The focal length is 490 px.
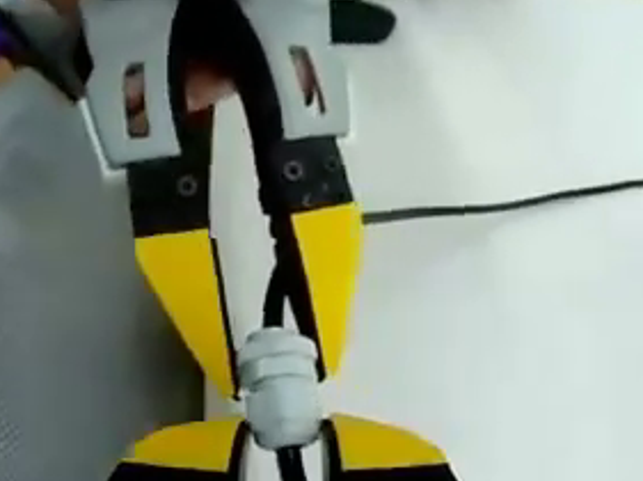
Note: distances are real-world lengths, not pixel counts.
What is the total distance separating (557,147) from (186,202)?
349 mm

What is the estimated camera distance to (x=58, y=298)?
254mm

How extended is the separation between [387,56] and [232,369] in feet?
1.353

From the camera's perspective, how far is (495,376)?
0.270 m

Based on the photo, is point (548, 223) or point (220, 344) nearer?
point (220, 344)

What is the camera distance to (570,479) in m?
0.226

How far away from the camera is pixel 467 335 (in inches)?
11.32

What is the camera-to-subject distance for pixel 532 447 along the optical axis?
0.791 feet

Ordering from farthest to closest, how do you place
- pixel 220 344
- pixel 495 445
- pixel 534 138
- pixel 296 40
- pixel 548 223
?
pixel 534 138 > pixel 548 223 > pixel 495 445 > pixel 296 40 > pixel 220 344

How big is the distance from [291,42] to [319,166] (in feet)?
0.141

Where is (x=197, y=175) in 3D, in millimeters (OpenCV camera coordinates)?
(-34, -18, 131)

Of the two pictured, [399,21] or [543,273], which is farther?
[399,21]

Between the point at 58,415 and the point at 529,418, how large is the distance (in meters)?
0.267

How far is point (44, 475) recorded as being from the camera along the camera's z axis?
211 millimetres

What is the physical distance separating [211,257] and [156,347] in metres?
0.207

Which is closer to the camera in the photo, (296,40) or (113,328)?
(296,40)

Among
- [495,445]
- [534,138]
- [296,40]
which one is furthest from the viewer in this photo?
[534,138]

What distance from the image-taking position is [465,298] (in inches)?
11.91

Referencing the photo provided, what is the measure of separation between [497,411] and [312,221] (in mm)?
193

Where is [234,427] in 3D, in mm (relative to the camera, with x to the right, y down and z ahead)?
(-19, 43, 103)

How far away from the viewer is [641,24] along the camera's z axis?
0.492 m

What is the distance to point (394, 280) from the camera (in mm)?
314

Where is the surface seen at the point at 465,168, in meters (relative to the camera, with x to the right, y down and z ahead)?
(0.114, -0.054, 0.367)
